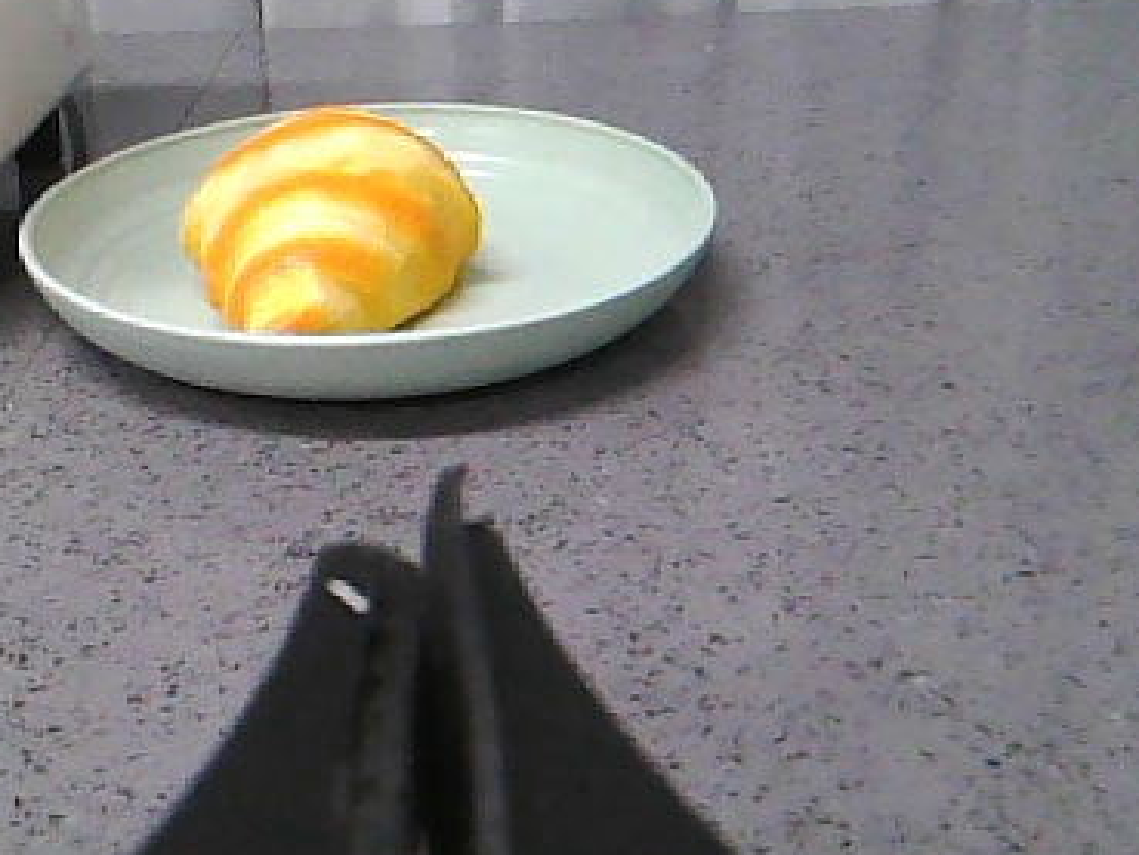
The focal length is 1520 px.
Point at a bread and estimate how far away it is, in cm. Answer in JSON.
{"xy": [337, 220], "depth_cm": 39.3}
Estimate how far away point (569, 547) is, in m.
0.315
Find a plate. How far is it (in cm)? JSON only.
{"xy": [597, 214], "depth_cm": 46.8}
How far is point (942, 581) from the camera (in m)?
0.298
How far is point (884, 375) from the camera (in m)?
0.381
